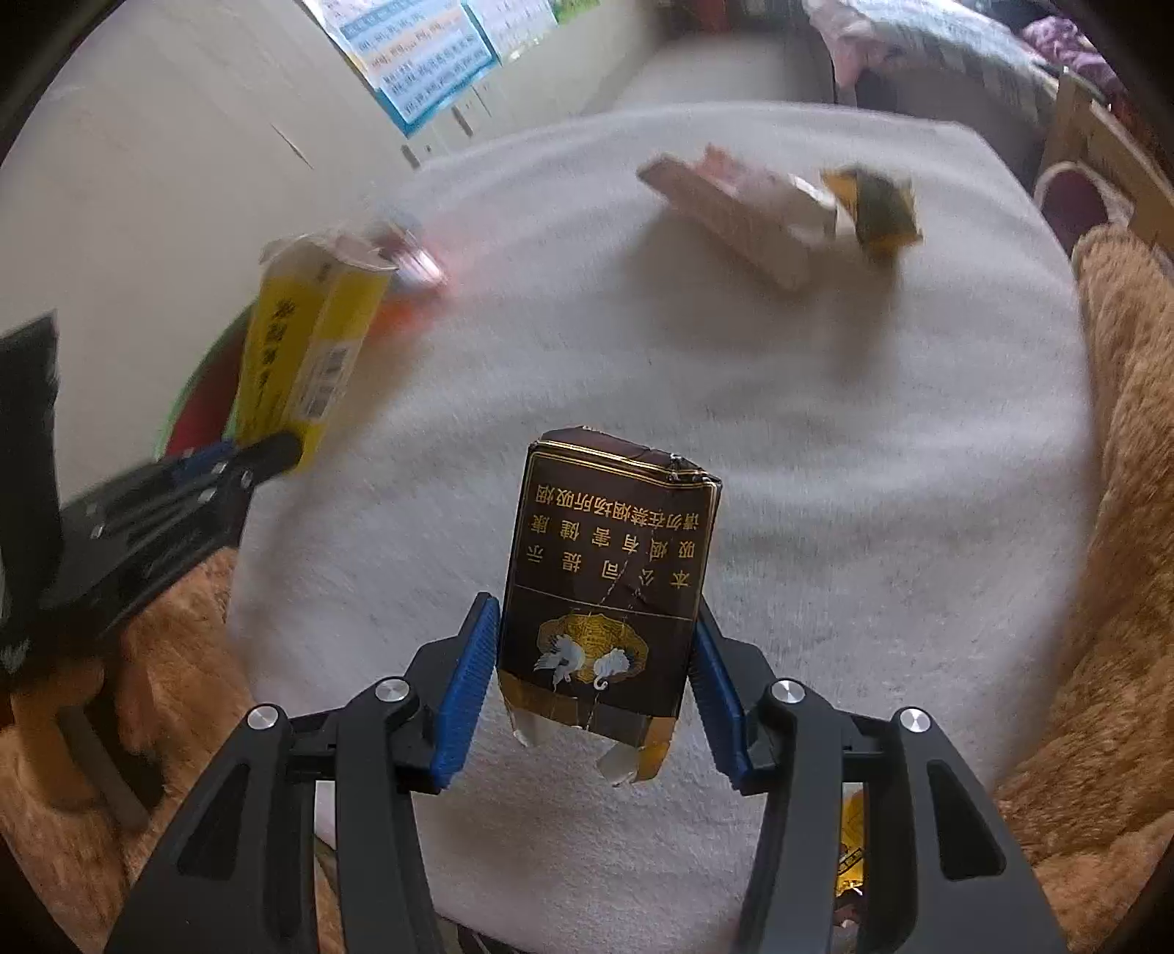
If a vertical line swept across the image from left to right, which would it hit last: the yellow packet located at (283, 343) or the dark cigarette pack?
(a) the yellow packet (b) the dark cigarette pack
b
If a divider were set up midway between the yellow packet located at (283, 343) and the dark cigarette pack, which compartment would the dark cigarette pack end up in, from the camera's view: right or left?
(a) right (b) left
a
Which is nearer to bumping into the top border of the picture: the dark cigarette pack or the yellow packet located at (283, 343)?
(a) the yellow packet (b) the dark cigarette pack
a
